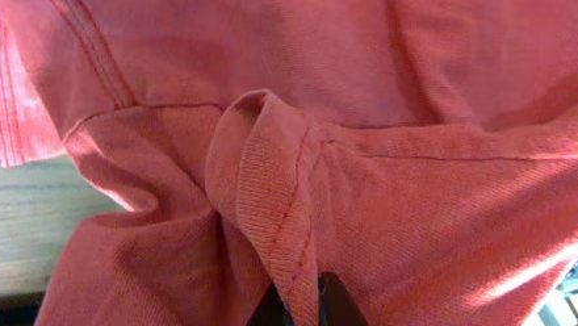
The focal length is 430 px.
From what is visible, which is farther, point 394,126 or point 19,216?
point 19,216

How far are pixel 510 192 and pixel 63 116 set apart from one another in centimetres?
19.3

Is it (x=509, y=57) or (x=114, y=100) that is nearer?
(x=114, y=100)

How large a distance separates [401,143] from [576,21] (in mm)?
120

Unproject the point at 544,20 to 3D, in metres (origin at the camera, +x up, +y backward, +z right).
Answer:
(0.072, -0.207, 0.130)

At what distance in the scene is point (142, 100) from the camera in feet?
0.594

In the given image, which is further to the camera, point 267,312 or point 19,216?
point 19,216

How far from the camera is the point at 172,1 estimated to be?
0.584ft

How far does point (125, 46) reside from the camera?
7.09 inches

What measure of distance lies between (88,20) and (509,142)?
18.8cm

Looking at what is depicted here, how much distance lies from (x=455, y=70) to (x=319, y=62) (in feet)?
0.217

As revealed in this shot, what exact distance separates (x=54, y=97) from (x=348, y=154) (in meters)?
0.127

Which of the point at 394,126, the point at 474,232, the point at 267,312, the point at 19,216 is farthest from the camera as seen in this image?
the point at 19,216

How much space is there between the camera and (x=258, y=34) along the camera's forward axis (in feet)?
0.597

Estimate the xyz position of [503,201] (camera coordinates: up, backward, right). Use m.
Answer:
(-0.016, -0.177, 0.091)

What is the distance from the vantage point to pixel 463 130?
0.188 metres

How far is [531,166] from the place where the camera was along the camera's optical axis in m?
0.185

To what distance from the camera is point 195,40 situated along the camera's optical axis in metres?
0.184

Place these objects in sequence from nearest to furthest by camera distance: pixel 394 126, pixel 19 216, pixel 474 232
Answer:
pixel 474 232 → pixel 394 126 → pixel 19 216

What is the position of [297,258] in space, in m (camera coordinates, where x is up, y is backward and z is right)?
(-0.021, -0.095, 0.002)

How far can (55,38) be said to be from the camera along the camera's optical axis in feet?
0.577

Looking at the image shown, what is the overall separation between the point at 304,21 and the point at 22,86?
0.447ft

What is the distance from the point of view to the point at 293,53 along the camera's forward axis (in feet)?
0.600
